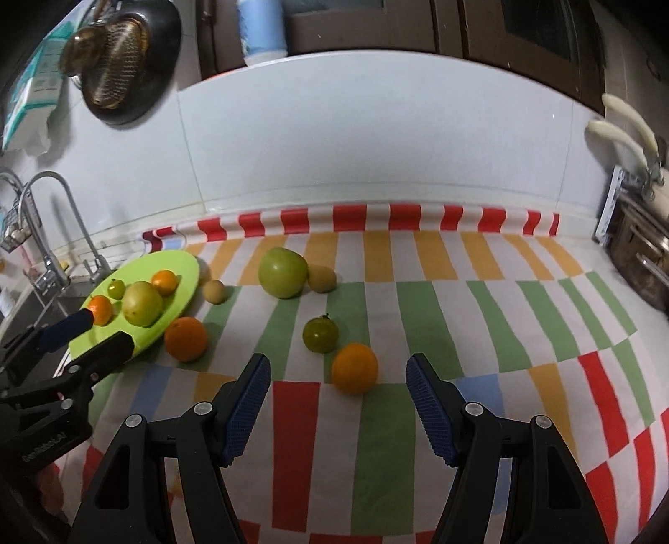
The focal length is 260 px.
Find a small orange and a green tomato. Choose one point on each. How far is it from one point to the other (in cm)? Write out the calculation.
Small orange: at (354, 368), depth ≈ 16.0 cm
Green tomato: at (320, 333), depth ≈ 19.0 cm
Difference across the image ≈ 3.0 cm
Depth difference = 19.0 − 16.0 = 3.0 cm
Total distance = √(difference across the image² + depth difference²) = √(3.0² + 3.0²) = 4.2 cm
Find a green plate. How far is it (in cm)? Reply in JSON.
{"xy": [183, 268], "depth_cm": 28.9}
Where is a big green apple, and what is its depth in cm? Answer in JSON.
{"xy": [283, 272], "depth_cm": 22.9}
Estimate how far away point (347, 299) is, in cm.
24.5
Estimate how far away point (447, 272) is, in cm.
26.5
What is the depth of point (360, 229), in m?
0.342
